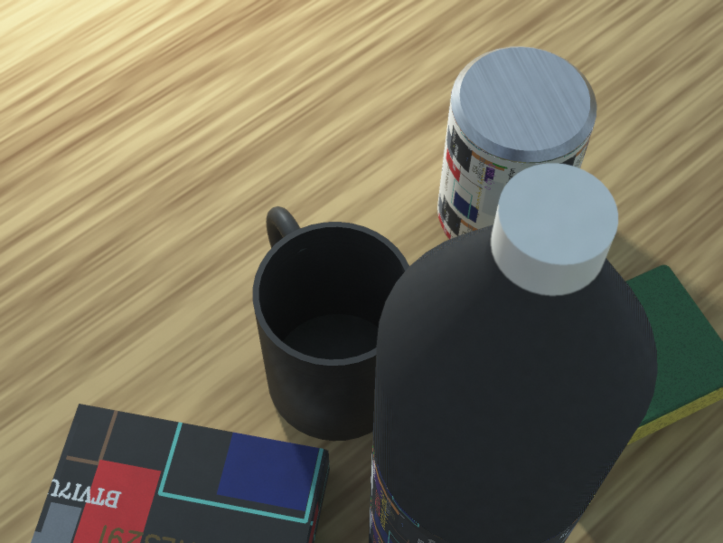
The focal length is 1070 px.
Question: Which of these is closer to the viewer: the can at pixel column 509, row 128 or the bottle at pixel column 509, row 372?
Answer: bottle

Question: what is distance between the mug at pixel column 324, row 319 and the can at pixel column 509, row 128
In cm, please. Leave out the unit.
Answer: 15.0

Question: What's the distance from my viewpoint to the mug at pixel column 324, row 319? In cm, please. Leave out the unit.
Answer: 59.5

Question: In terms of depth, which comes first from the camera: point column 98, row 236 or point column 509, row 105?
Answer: point column 509, row 105

